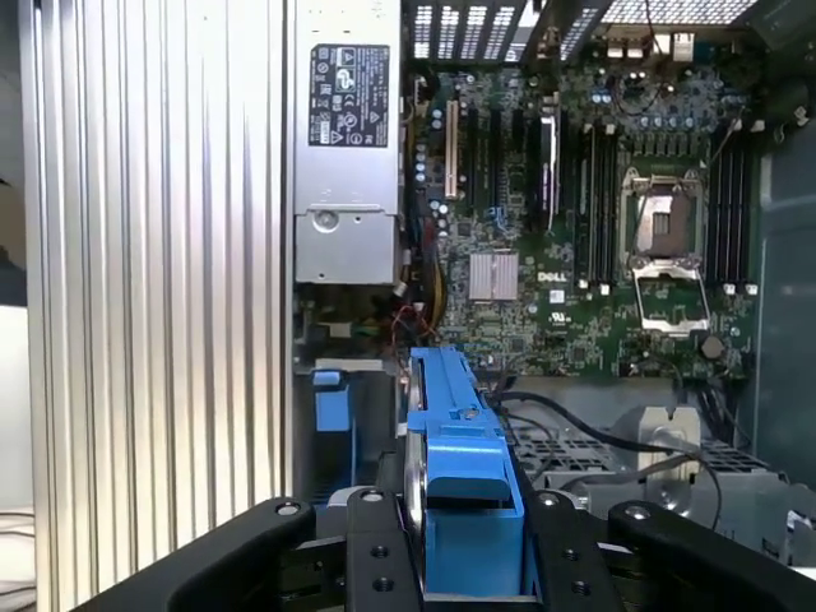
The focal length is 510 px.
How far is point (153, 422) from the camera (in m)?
0.509
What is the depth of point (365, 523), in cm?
9.4
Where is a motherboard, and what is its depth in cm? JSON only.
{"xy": [670, 160], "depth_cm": 46.7}
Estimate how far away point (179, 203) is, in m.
0.500
